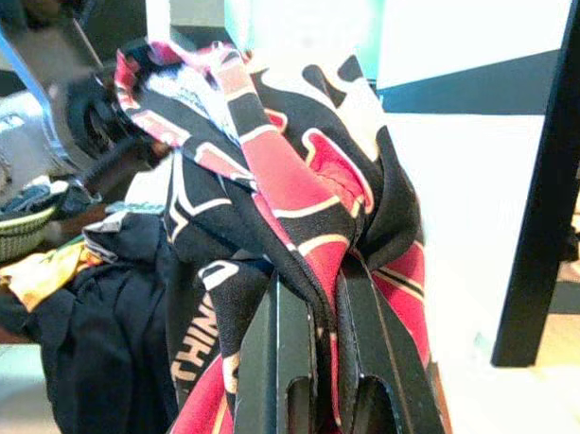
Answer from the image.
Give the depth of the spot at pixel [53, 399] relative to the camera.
0.546 metres

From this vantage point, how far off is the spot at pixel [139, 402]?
0.561 metres

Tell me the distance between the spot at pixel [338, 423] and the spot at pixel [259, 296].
0.033 metres

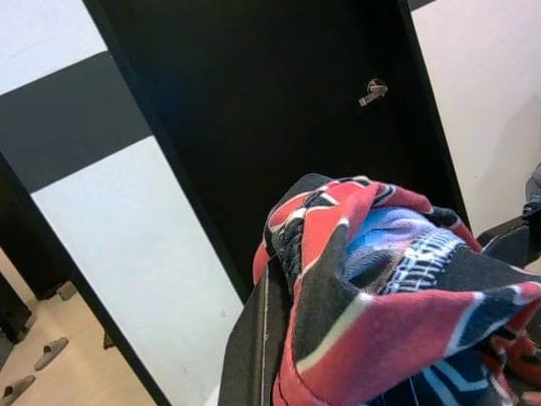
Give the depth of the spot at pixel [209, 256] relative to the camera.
0.998 metres

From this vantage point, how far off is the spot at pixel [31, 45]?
0.820 metres

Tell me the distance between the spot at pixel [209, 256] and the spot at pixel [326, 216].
0.944 metres

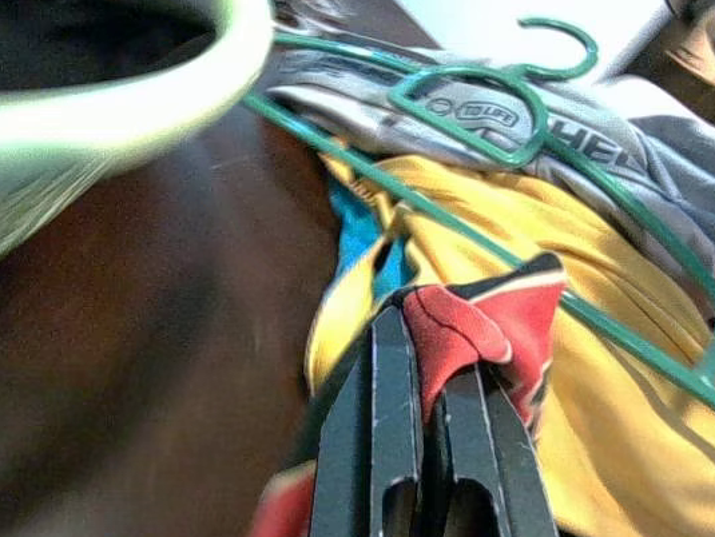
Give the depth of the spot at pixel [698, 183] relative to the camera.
0.269 metres

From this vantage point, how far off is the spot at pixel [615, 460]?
0.183 metres

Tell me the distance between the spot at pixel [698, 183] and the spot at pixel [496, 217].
0.113 metres

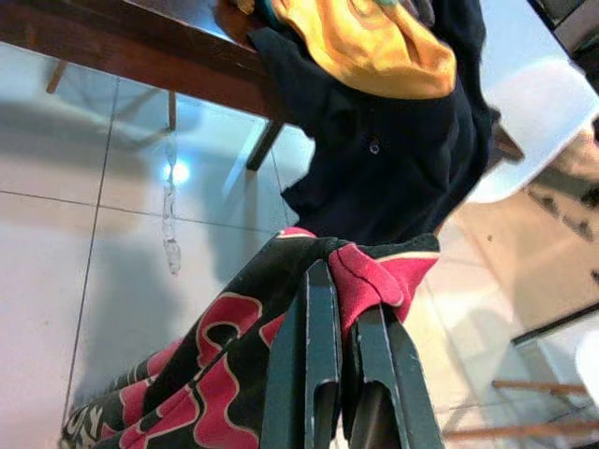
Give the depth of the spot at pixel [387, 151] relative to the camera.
0.416 metres

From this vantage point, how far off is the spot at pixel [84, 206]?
0.960 metres

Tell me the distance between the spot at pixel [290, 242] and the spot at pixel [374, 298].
0.058 metres

